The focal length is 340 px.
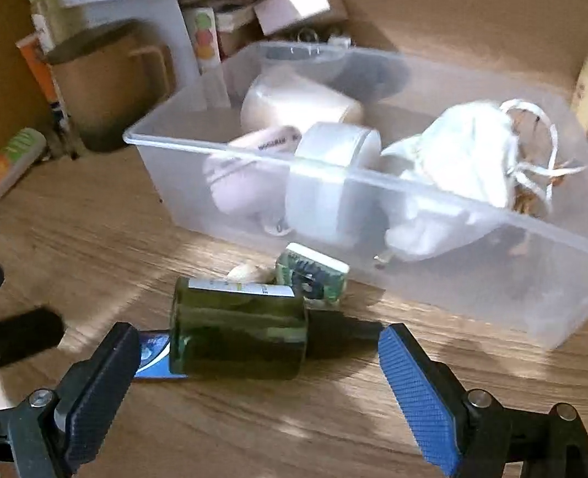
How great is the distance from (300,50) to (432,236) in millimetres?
193

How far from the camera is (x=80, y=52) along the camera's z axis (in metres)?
0.212

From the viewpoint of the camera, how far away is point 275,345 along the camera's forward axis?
0.125m

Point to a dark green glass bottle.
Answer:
(241,336)

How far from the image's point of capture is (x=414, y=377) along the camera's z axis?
87mm

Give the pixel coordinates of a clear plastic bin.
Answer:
(539, 303)

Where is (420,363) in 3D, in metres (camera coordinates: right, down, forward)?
(0.037, 0.035, 0.089)

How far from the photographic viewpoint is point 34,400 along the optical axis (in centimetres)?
5.7

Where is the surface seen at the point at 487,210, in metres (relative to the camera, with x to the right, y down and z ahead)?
(0.072, -0.010, 0.111)

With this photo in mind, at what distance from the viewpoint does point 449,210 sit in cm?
11.8

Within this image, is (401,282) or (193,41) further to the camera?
(193,41)

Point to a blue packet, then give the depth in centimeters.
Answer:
(153, 361), 14.8 centimeters

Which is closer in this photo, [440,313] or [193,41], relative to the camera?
[440,313]

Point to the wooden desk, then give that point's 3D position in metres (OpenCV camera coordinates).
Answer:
(263, 452), at (-0.011, 0.092, 0.126)

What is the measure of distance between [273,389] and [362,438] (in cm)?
4.7

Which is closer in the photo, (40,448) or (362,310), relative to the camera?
(40,448)

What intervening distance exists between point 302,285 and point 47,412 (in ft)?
0.425

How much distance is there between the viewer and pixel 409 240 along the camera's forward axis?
0.141 m

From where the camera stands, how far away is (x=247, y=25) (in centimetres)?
28.1

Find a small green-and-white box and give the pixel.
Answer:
[313, 278]

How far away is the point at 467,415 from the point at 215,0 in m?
0.330

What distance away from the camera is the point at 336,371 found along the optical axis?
5.94 inches
